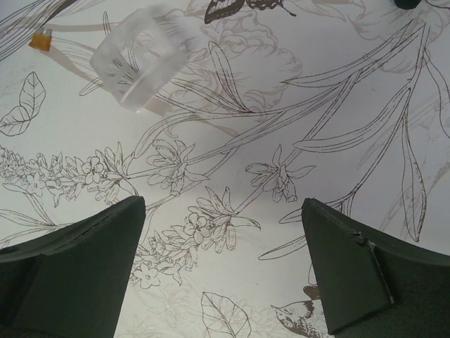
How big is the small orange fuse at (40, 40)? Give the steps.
Physical size ≈ 1.8 cm
Opposite edges: (38, 49), (43, 29)
Size in the image = sqrt((43 - 38)^2 + (49 - 29)^2) = 21 px
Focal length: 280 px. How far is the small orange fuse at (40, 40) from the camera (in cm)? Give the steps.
Distance from the camera = focal length * physical size / size in the image = 280 * 1.8 / 21 = 24.0 cm
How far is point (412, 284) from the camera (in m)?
0.06
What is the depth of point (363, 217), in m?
0.18
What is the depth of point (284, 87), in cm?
19.2
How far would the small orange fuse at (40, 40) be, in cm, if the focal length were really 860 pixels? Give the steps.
Distance from the camera = focal length * physical size / size in the image = 860 * 1.8 / 21 = 73.7 cm
